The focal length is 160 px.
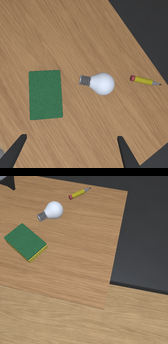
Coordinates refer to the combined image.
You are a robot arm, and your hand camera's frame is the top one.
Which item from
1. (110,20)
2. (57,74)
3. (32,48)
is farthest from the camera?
(110,20)

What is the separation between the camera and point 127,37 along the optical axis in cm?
46.9

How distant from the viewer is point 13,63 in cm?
41.5

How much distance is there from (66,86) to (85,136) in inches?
5.23

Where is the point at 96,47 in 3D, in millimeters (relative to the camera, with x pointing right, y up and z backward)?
(34, 101, -451)

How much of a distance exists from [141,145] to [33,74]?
1.061 ft

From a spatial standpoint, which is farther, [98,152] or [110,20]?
[110,20]

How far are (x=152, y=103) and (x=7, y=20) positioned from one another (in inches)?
17.52

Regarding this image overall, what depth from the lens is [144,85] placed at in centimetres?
44.8

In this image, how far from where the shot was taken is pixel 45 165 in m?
0.381

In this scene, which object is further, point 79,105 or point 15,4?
point 15,4

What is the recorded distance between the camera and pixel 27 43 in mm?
428

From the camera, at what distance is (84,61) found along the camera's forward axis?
0.439 metres

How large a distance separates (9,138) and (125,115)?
0.289 metres

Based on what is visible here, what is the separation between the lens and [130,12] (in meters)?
0.487

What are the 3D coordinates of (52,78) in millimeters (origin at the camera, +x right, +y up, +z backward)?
(-75, 13, -393)

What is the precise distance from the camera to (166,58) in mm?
475
